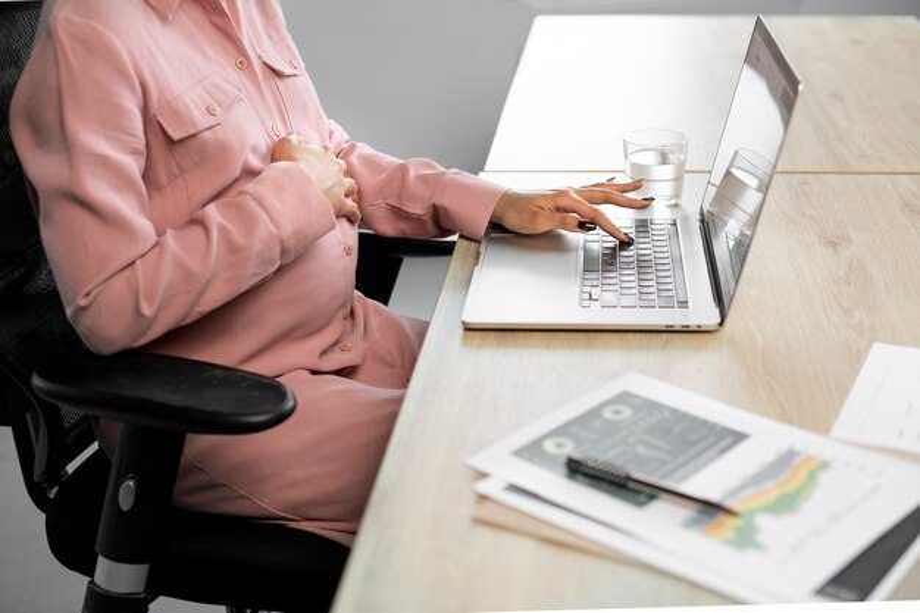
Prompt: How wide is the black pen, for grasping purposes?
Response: 1 cm

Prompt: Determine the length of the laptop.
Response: 39 cm

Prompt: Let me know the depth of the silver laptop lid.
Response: 186 cm

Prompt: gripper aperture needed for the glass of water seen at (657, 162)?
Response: 7 cm

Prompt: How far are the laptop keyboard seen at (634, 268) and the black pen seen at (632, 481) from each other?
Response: 43 cm

